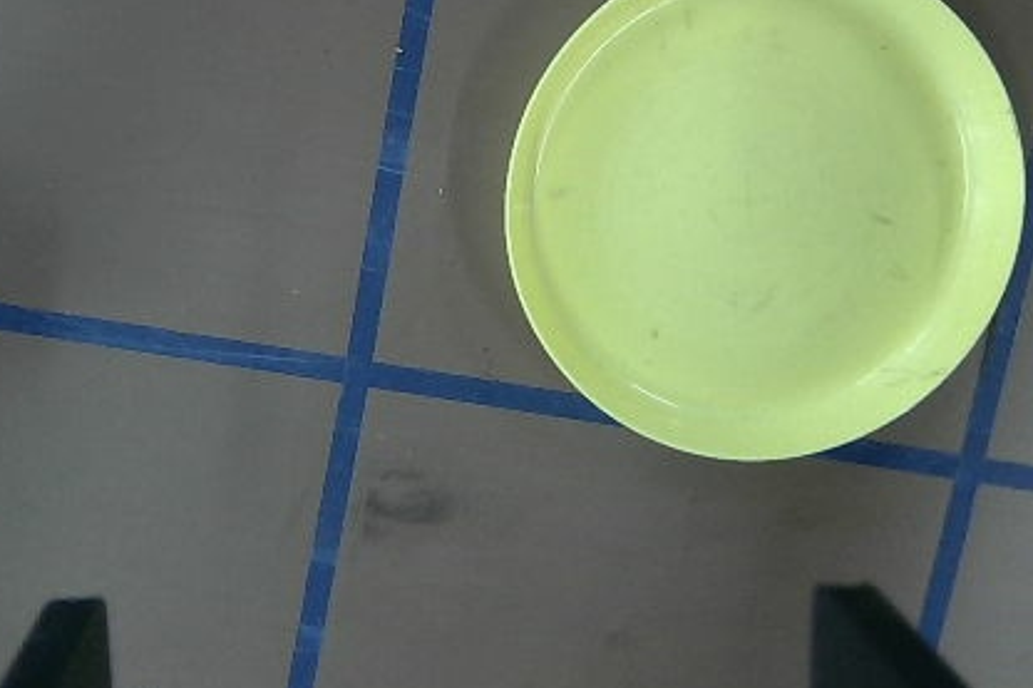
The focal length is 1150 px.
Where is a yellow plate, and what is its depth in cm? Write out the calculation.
Pixel: (766, 194)
Edge pixels: (577, 386), (951, 12)
Apparent size = sqrt((951 - 577)**2 + (386 - 12)**2) = 529 px
Real size ~ 18.3 cm
Depth = focal length * real size / apparent size = 1150 * 18.3 / 529 = 39.8 cm
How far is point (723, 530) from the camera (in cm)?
43.4
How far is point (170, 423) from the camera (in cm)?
42.4
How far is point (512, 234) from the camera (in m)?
0.402
